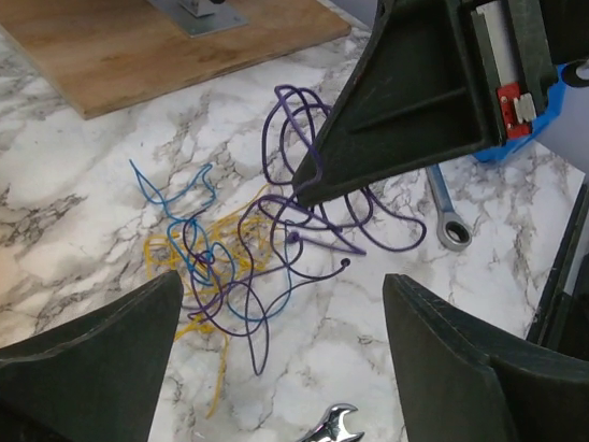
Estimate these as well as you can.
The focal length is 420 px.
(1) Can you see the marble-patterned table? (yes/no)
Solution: Yes
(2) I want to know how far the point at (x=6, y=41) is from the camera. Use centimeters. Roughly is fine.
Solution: Roughly 44 centimetres
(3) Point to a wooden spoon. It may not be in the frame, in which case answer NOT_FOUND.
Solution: NOT_FOUND
